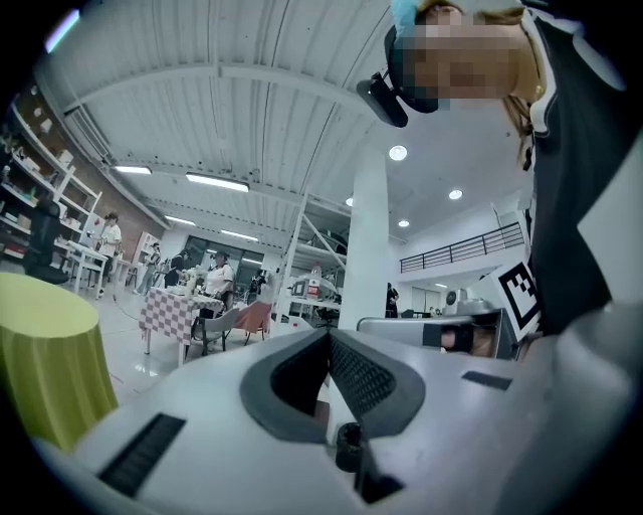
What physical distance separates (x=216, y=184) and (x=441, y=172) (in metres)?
5.869

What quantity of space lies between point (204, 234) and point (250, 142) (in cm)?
403.0

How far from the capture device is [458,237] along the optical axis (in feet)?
16.883

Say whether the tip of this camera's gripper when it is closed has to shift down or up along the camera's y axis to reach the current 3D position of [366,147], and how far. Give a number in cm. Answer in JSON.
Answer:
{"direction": "up", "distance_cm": 121.6}

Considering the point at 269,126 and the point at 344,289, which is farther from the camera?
the point at 269,126

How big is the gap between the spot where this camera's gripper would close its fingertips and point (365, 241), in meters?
1.064

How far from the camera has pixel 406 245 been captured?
7.796 m

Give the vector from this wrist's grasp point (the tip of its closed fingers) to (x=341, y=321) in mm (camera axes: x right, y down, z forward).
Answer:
(122, 434, 971)

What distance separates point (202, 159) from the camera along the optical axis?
1965mm

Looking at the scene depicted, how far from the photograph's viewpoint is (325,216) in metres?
1.544

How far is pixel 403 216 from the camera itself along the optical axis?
6335mm

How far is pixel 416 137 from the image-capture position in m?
2.930

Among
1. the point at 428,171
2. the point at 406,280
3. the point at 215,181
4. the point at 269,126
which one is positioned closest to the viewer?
the point at 269,126

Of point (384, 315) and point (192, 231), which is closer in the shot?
point (384, 315)

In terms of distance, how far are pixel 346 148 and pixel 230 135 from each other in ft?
5.324

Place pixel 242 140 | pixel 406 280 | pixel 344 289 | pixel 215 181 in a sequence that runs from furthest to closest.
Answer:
pixel 406 280, pixel 215 181, pixel 242 140, pixel 344 289

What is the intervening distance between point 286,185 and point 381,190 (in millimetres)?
1910

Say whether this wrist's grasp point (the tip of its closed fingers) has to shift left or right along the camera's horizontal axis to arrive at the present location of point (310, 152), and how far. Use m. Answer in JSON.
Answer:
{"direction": "left", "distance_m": 0.183}

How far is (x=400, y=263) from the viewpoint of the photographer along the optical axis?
7845 mm

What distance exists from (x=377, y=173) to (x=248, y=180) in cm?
233.9

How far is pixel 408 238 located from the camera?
7.803 m

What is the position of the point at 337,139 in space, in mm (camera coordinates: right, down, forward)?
(169, -1469, 1643)

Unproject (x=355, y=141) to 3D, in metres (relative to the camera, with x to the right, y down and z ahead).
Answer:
(0.396, -1.443, 1.635)

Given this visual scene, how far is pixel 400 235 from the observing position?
7.987 metres

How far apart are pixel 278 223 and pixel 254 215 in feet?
2.236

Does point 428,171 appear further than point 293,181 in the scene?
Yes

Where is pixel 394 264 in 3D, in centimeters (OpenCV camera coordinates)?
(377.0, 42.8, 770.7)
